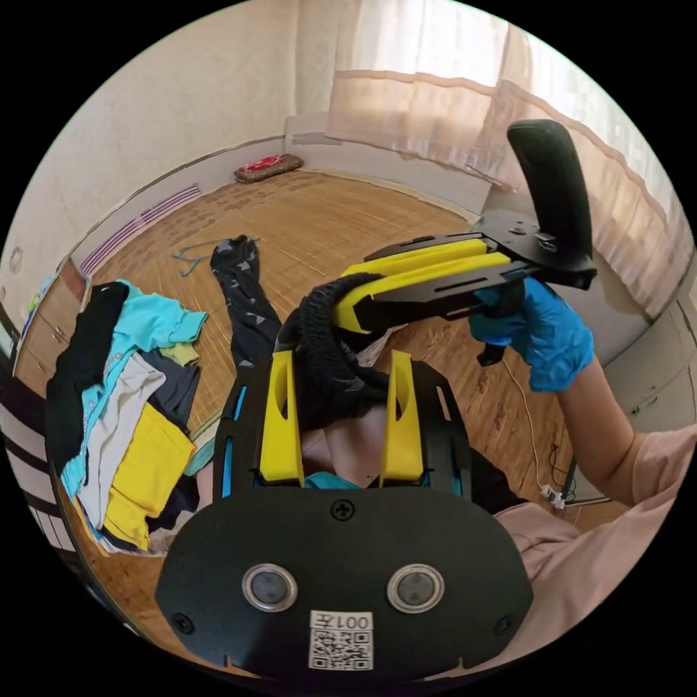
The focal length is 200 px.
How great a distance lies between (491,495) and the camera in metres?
0.202

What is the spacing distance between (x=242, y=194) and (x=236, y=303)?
3.955ft

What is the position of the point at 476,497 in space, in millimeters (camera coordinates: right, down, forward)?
(169, 194, 201)

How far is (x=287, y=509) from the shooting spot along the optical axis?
1.78 inches

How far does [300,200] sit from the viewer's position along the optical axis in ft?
2.888

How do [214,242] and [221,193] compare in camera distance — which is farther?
[221,193]

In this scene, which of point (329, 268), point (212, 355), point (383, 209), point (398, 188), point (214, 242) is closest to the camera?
point (212, 355)

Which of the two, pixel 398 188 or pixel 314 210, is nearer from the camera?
pixel 314 210

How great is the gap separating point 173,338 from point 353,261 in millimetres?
543

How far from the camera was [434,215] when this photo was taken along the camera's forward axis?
2.708 ft

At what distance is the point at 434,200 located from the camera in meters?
0.934

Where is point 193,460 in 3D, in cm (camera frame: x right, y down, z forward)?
(-29.9, 20.6, 28.6)

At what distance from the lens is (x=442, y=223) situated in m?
0.782

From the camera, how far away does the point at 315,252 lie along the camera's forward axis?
0.614 metres

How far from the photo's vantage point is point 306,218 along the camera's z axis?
751 mm

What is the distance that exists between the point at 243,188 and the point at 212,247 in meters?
0.947

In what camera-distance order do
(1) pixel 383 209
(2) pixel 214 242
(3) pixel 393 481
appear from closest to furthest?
(3) pixel 393 481 → (2) pixel 214 242 → (1) pixel 383 209

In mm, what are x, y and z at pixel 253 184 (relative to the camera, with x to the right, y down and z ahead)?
(-754, -1298, 1145)

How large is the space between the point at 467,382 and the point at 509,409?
31.0 centimetres

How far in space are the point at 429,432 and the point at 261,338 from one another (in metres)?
0.372

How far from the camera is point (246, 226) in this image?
0.735 metres

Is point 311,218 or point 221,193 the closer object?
point 311,218

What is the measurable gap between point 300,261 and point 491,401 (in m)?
1.115
